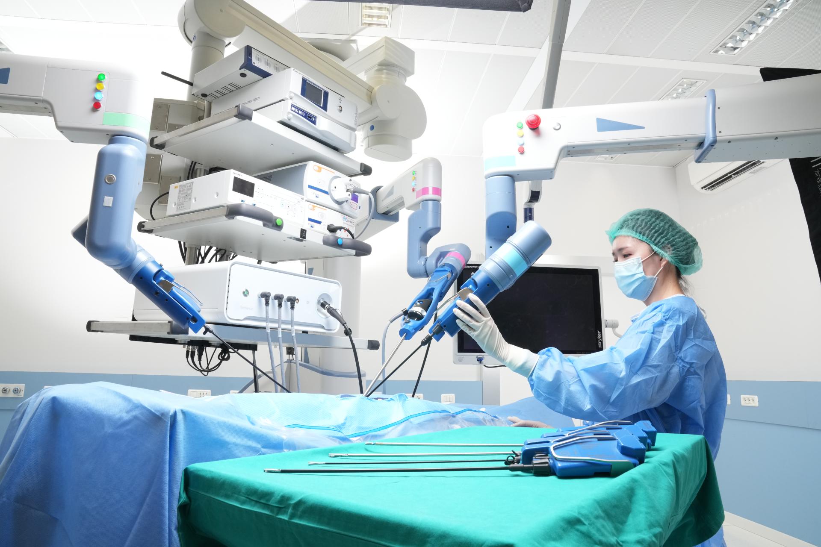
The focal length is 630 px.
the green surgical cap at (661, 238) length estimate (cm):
26.4
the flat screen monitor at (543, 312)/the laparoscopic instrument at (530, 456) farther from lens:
flat screen monitor
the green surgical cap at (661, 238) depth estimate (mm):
1822
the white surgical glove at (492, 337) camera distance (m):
1.637
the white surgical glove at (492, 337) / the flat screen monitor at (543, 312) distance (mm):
991
